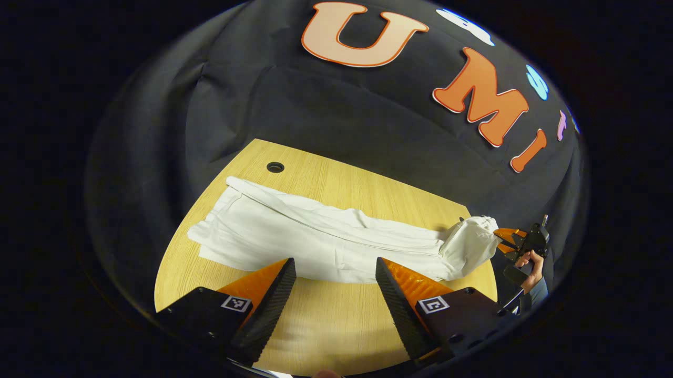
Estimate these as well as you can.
Question: i need the depth for the spot at pixel (418, 160)
Answer: 560 millimetres.

Question: In this picture, how far from the camera is the spot at pixel (426, 211)?
Answer: 575 millimetres.

Question: What's the camera's distance to the spot at pixel (391, 123)?
Answer: 462 millimetres.

